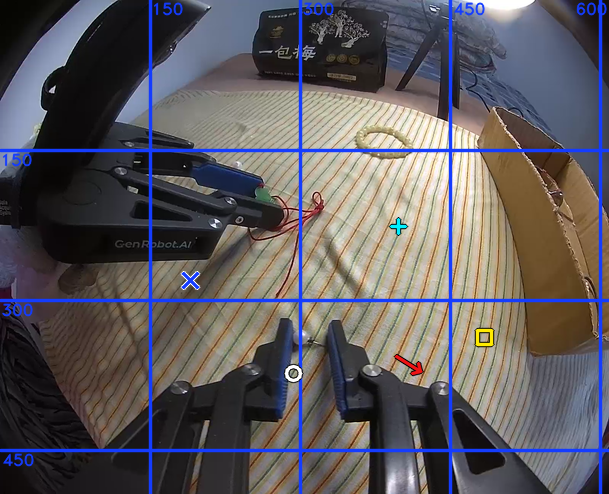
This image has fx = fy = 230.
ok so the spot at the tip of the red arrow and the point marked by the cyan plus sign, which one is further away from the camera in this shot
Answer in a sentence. That would be the point marked by the cyan plus sign.
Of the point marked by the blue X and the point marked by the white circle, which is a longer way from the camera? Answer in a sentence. The point marked by the blue X is further away.
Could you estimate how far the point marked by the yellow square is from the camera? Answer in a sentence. The depth is 11.1 cm.
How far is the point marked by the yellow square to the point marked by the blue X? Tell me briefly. 19.8 cm or so.
